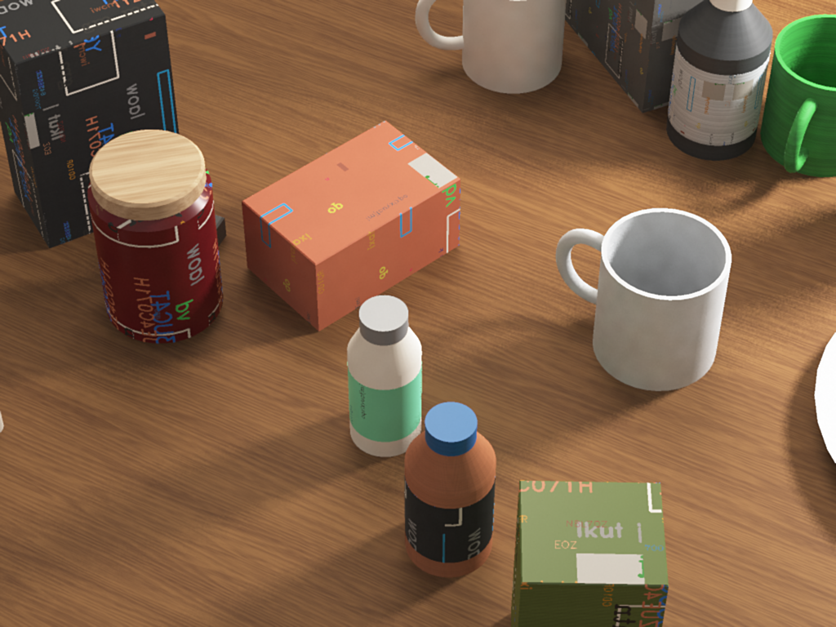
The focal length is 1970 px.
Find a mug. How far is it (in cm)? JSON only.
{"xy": [648, 322], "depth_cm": 125.5}
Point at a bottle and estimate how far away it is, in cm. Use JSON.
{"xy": [449, 493], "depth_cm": 113.9}
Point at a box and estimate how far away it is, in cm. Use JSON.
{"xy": [589, 555], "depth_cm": 105.1}
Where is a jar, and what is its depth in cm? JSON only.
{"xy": [155, 236], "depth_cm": 124.8}
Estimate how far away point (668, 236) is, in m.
1.307
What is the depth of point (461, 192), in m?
1.430
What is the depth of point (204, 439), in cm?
127.1
